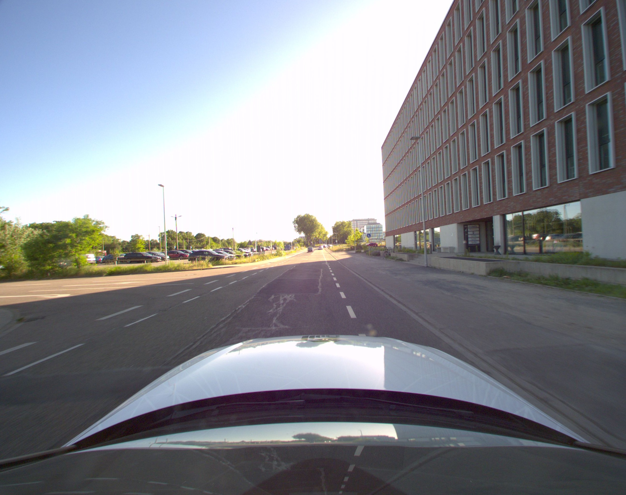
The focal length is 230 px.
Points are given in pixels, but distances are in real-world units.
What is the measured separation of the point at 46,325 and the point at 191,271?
1646cm

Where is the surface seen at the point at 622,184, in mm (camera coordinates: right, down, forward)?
(11552, -2297, 8885)

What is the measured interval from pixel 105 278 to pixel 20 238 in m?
13.4

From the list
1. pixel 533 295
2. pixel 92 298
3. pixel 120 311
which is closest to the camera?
pixel 533 295

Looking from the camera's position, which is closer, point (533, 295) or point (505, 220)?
point (533, 295)

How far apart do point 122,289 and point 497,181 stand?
2302 cm

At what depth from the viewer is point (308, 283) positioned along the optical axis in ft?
32.8

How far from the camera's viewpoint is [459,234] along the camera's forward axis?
2055 cm

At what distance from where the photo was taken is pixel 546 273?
8.91 meters

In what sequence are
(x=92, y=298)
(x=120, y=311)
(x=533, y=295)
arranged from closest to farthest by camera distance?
(x=533, y=295) → (x=120, y=311) → (x=92, y=298)

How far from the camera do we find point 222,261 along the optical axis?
26.9m

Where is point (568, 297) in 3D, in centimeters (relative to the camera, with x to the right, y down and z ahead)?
(659, 134, 616)

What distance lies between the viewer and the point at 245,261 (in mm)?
28833

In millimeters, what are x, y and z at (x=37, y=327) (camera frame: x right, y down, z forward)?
(-7089, 2038, 5933)

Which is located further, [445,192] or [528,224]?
[445,192]

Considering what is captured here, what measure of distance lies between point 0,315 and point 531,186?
2307 cm

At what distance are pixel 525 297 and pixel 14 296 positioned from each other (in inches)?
807

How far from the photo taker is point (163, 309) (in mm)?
6711

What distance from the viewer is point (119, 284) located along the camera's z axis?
46.1 ft

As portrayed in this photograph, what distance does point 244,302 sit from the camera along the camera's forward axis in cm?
671

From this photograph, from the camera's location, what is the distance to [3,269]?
73.2 ft

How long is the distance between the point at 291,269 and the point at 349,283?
786 cm

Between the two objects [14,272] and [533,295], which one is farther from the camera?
[14,272]
